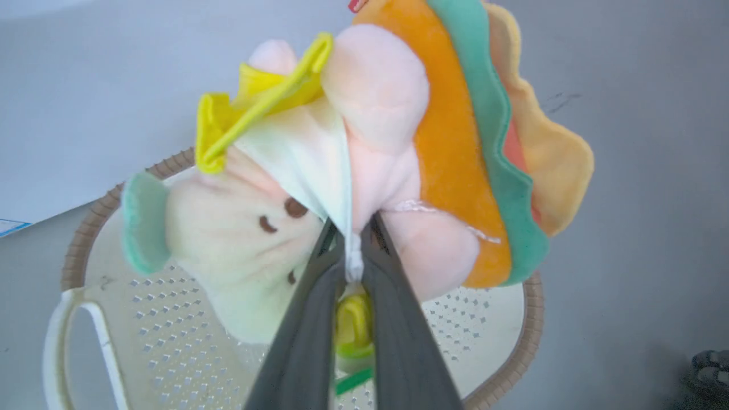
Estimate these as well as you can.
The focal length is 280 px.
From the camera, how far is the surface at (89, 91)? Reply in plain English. Somewhere near 189 mm.
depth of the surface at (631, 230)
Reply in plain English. 383 mm, roughly.
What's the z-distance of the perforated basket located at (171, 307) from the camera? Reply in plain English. 244 mm from the camera.
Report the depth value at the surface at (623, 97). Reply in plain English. 453 mm, roughly.
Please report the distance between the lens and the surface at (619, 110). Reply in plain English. Somewhere near 444 mm.
